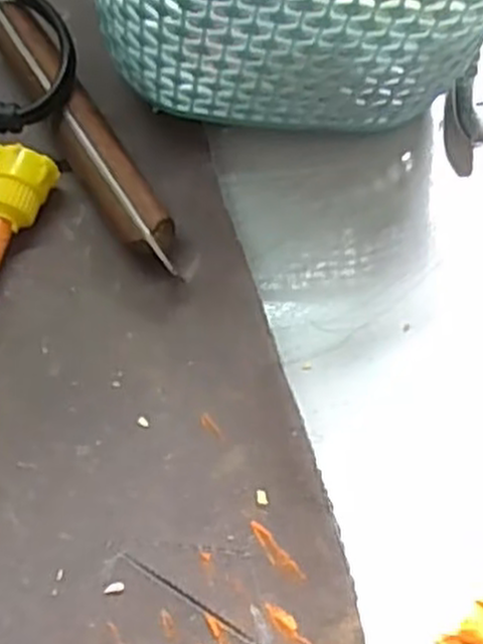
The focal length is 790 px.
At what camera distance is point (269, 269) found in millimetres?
224

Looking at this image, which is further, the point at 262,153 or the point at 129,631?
the point at 262,153

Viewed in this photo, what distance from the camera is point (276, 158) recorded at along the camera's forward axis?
9.53 inches

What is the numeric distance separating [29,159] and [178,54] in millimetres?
48

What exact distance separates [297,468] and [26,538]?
2.66 inches

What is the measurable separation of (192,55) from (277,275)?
61mm

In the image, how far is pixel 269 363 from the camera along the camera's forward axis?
19.9 centimetres

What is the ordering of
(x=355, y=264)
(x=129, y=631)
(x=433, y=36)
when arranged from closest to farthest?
(x=129, y=631)
(x=433, y=36)
(x=355, y=264)

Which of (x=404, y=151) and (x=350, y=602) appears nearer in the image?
(x=350, y=602)

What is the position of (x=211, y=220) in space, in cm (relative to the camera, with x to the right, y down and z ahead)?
(-0.8, -2.8, 22.2)

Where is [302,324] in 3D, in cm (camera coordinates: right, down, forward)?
(1.7, 0.1, 21.7)

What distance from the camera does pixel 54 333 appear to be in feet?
0.685

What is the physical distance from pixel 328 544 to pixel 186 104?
0.123 meters

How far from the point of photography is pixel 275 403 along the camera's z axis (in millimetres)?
196

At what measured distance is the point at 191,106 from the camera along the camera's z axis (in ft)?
0.729

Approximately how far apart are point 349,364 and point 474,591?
6.5 centimetres

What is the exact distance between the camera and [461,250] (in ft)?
0.754

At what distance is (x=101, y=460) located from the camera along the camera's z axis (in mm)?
194

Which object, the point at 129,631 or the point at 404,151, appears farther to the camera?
the point at 404,151

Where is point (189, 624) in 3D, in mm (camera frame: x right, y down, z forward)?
(-12, 70, 177)

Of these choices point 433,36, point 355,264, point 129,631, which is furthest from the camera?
point 355,264

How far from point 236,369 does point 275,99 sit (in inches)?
2.90

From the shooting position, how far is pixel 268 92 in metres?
0.216
